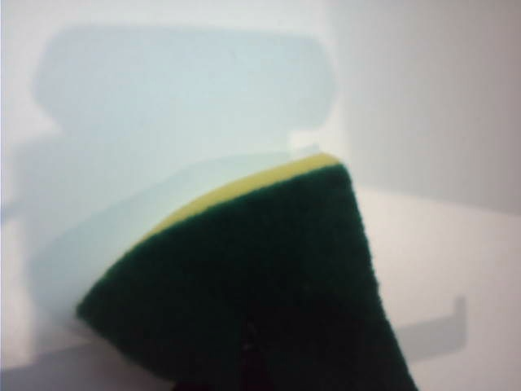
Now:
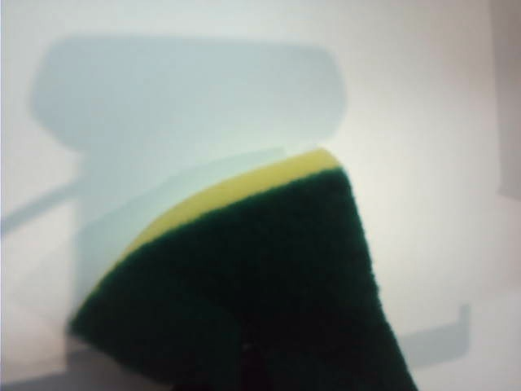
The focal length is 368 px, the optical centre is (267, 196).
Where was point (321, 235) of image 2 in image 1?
moved
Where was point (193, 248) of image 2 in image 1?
moved
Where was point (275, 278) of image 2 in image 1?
moved
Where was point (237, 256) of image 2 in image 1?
moved
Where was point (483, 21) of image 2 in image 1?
out of view
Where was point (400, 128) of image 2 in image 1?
out of view
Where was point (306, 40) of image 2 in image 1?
out of view
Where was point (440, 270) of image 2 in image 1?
out of view
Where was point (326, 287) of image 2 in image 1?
moved
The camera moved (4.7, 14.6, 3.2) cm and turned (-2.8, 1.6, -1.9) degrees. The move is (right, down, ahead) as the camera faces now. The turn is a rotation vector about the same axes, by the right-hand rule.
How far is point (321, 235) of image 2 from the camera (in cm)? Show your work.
Match in image 1: it moved, so can't triangulate
Depth: about 8.2 cm
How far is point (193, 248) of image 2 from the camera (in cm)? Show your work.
Match in image 1: it moved, so can't triangulate
Depth: about 7.5 cm
